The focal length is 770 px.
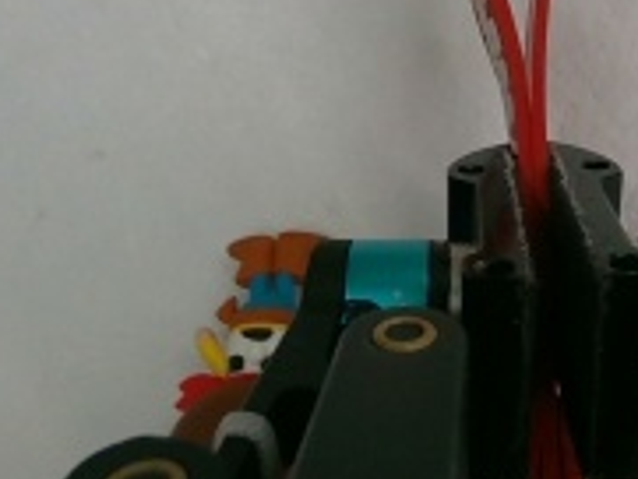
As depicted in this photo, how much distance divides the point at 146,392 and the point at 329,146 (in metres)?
0.05

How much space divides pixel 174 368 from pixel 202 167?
3.5cm

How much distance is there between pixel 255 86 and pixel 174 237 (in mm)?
30

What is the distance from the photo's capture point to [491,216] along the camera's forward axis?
90 millimetres

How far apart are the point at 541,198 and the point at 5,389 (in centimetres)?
9.6

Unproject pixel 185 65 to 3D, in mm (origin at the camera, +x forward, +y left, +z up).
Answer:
(146, 24, 33)

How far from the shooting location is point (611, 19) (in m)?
0.13

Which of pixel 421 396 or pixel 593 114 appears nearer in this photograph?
pixel 421 396

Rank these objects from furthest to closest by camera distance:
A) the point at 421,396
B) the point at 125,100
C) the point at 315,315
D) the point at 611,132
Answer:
the point at 125,100 > the point at 611,132 > the point at 315,315 > the point at 421,396

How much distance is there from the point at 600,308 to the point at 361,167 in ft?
0.21

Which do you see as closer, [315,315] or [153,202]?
[315,315]

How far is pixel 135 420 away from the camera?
13.2 cm

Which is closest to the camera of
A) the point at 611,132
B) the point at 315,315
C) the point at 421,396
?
the point at 421,396

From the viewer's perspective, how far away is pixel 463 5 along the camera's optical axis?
0.14m

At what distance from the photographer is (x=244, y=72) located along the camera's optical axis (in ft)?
0.47

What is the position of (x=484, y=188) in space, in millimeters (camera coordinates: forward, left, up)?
(95, -21, 6)

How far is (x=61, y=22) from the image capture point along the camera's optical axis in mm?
154

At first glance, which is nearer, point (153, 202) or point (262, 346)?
point (262, 346)

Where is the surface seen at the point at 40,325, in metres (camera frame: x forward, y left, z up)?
(0.140, 0.046, -0.014)

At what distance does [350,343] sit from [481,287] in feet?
0.05

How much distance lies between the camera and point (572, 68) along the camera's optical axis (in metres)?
0.13

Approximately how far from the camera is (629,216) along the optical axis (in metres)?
0.12

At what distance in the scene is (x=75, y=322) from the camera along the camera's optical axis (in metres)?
0.14
